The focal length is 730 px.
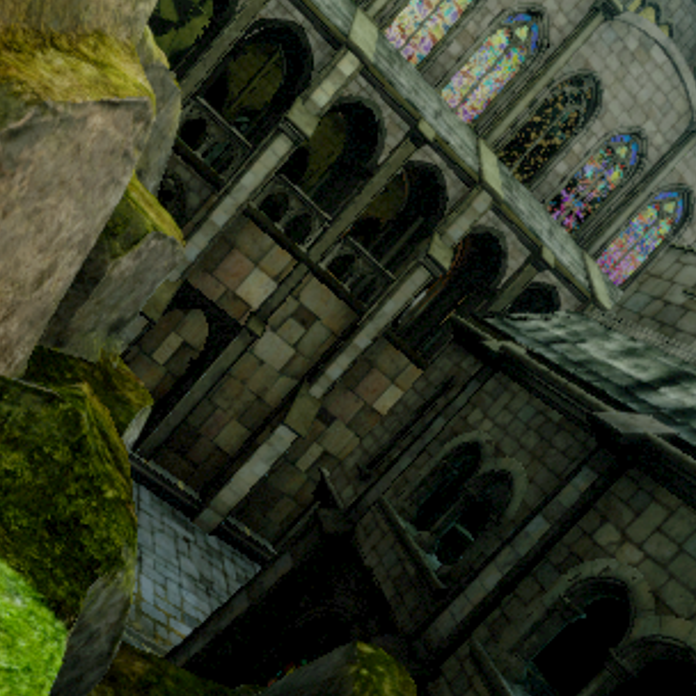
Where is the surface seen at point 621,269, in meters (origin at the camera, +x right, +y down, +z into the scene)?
(16.25, -4.80, 45.89)

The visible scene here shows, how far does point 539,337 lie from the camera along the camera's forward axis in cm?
1365

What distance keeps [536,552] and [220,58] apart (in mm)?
16153

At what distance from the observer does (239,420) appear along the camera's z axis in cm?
2371

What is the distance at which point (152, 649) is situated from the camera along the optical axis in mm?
15923

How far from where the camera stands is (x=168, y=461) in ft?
77.0

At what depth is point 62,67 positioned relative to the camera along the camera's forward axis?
155 inches

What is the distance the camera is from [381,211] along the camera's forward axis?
42954mm

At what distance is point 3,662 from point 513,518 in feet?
31.0

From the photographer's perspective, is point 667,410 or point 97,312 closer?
point 97,312

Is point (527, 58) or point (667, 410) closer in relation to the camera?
point (667, 410)

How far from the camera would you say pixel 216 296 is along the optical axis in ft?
73.1

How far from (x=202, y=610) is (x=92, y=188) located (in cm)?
1695

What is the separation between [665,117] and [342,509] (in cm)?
2171

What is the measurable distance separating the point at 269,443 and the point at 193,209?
25.0ft

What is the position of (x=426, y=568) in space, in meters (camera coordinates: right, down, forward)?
(1.11, 3.25, 11.00)

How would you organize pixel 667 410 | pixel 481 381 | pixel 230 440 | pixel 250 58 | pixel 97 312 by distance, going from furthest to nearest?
pixel 250 58 > pixel 230 440 > pixel 481 381 > pixel 667 410 > pixel 97 312

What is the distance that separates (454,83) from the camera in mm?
41847

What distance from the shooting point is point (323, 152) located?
41.0 meters

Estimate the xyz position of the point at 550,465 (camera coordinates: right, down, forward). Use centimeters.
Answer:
(284, 168, 1084)

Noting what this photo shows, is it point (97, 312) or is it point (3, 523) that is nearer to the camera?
point (3, 523)

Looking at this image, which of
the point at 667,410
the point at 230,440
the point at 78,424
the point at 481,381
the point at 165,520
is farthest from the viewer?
the point at 230,440

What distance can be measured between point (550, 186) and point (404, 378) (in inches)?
369
